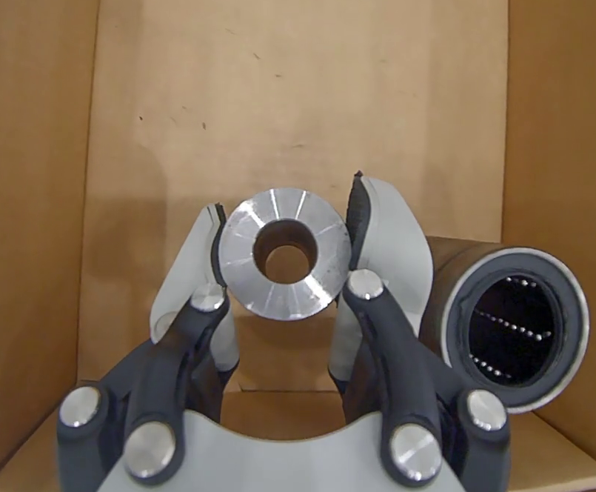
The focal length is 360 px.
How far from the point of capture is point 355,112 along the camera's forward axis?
165mm

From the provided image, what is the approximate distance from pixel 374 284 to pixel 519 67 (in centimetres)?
15.2

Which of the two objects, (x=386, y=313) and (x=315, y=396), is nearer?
(x=386, y=313)

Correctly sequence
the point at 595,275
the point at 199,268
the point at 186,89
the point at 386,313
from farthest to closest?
the point at 186,89
the point at 595,275
the point at 199,268
the point at 386,313

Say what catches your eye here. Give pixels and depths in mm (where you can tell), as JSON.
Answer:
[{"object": "silver metal ring", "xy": [321, 290]}, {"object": "dark cylindrical bearing", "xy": [445, 275], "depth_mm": 113}]

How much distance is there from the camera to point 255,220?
0.375 ft

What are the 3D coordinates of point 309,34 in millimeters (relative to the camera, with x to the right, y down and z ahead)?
(4, -100, 158)

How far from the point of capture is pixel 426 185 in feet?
0.57

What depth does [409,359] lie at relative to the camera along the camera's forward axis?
0.247 feet

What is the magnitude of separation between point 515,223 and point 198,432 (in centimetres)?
17.0

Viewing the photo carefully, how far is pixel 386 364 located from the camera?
7.6 centimetres

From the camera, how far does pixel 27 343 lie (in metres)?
0.12

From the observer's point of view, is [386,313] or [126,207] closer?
[386,313]

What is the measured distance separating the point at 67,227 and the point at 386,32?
16.9 cm

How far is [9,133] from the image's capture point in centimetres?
10.2

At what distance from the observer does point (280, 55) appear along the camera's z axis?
15.8 cm

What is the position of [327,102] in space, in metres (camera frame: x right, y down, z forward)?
(0.013, -0.068, 0.163)

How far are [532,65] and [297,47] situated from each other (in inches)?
4.48
